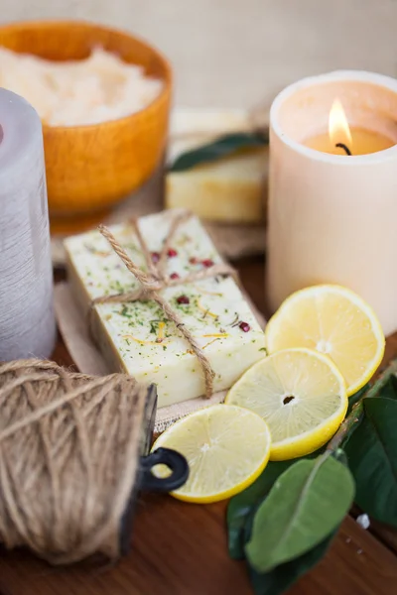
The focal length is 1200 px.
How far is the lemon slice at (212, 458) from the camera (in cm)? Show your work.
Edges: (170, 493), (270, 450)
Real span ~ 4.6 cm
Span in pixels = sqrt((270 - 170)**2 + (493 - 450)**2) = 109 px
Distance from the camera = focal length * real span / span in pixels = 1200 * 4.6 / 109 = 50.6 cm
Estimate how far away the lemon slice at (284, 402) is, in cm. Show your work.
Edges: (270, 453), (347, 392)
Real span ~ 4.3 cm
Span in pixels = sqrt((347 - 270)**2 + (453 - 392)**2) = 98 px
Distance from the camera = focal length * real span / span in pixels = 1200 * 4.3 / 98 = 52.7 cm
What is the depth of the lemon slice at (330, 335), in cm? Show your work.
Edges: (279, 306), (381, 360)
Real span ~ 5.3 cm
Span in pixels = sqrt((381 - 279)**2 + (360 - 306)**2) = 115 px
Distance from the camera = focal length * real span / span in pixels = 1200 * 5.3 / 115 = 55.3 cm
